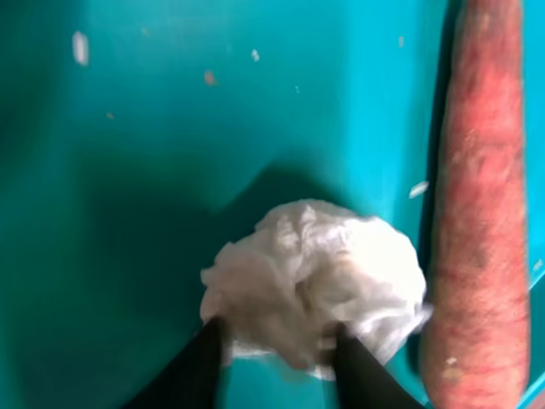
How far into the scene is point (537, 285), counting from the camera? 12.3 centimetres
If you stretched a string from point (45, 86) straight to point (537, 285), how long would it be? 15.7 centimetres
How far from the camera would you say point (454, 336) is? 9.7 centimetres
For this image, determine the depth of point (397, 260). 9.2 centimetres
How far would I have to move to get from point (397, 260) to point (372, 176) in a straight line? 2.4 centimetres
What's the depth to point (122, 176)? 9.2 centimetres
